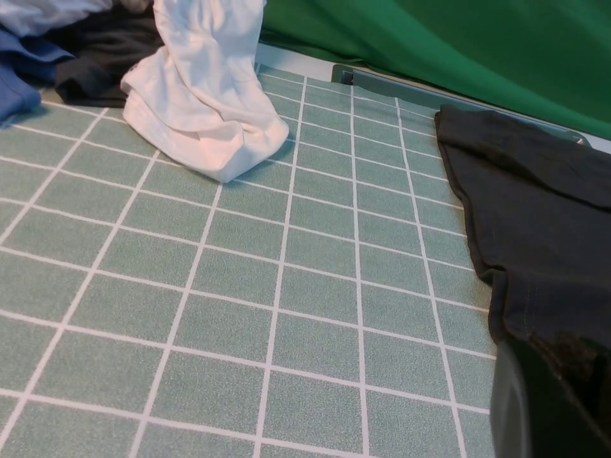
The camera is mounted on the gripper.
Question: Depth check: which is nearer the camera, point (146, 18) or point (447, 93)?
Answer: Point (146, 18) is closest.

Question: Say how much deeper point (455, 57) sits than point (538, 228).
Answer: It's 16 centimeters farther away.

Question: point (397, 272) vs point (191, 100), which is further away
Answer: Point (191, 100), by depth.

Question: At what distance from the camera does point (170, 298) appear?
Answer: 31 centimeters, roughly.

